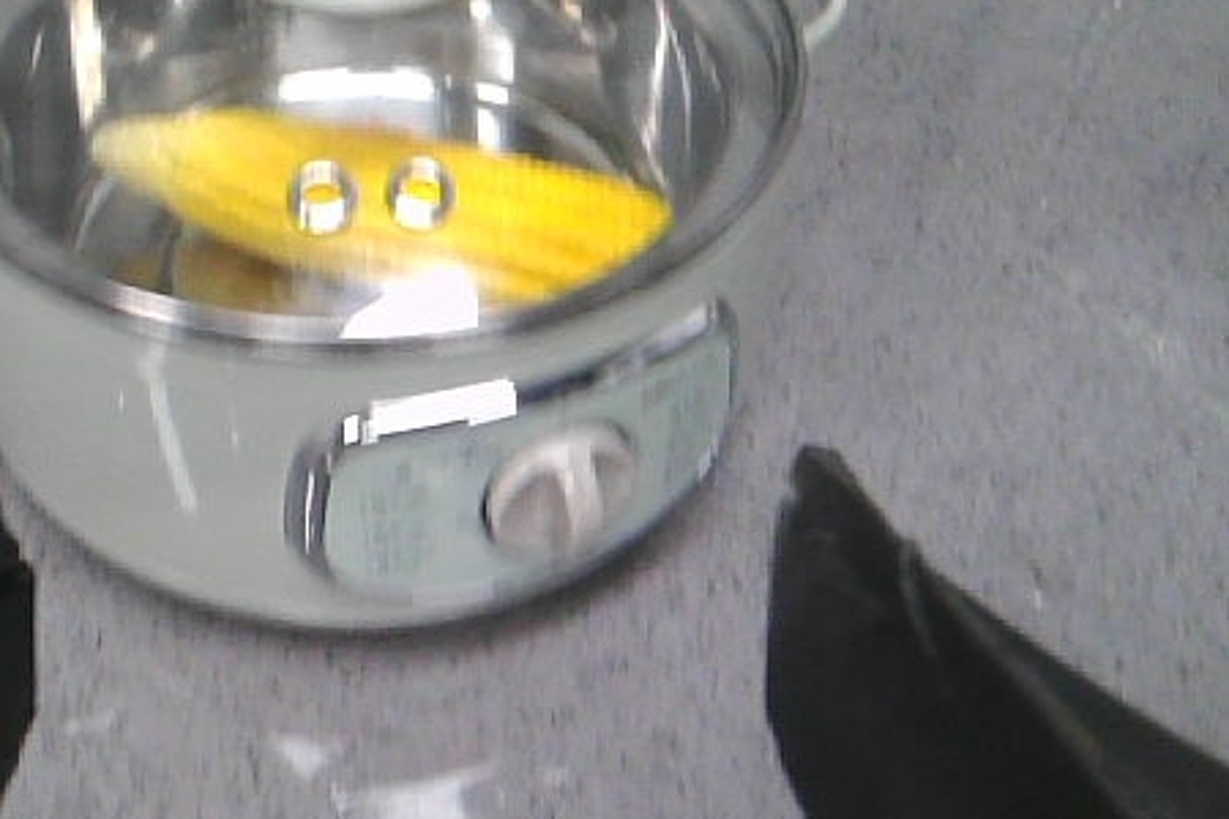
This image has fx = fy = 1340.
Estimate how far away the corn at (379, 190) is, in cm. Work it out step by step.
Real size ≈ 4.5 cm
Edges: (365, 279), (390, 130)
Apparent size = √((390 − 365)² + (279 − 130)²) = 151 px
Distance = focal length × real size / apparent size = 1340 × 4.5 / 151 = 39.9 cm
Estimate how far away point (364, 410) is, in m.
0.290
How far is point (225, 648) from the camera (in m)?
0.382
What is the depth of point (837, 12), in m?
0.390
